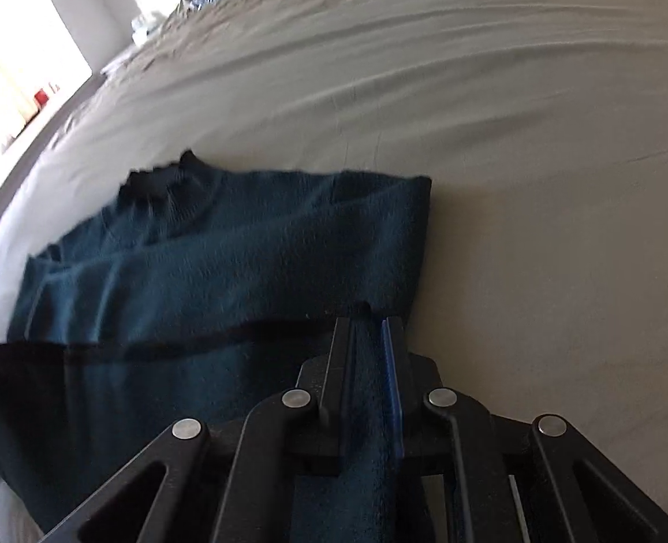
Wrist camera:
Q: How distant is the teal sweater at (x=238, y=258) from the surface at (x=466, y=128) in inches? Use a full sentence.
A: In the real scene, the surface at (x=466, y=128) and the teal sweater at (x=238, y=258) are separated by 7.9 inches, point to point.
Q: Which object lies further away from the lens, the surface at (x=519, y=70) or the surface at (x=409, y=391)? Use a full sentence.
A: For the surface at (x=519, y=70) versus the surface at (x=409, y=391), the deeper object is the surface at (x=519, y=70).
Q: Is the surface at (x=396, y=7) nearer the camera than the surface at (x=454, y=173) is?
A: no
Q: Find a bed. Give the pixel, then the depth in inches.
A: (x=578, y=153), 8.2 inches
